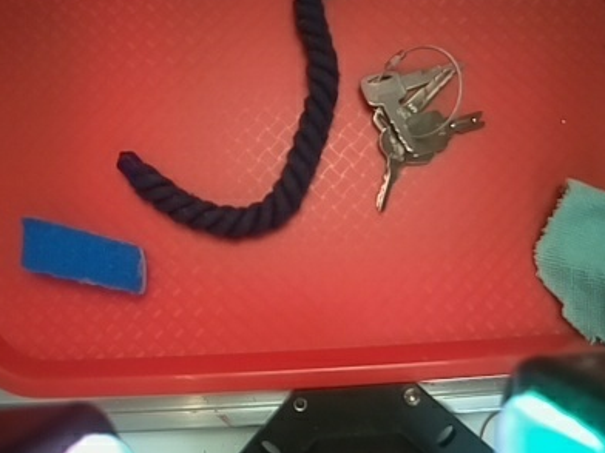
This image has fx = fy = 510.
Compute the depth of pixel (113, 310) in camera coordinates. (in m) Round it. 0.29 m
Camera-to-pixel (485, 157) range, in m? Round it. 0.30 m
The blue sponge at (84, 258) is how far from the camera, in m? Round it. 0.28 m
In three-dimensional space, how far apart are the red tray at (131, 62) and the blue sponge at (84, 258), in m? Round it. 0.12 m
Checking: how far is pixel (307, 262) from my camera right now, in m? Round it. 0.30 m
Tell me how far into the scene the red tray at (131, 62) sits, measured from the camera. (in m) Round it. 0.31 m
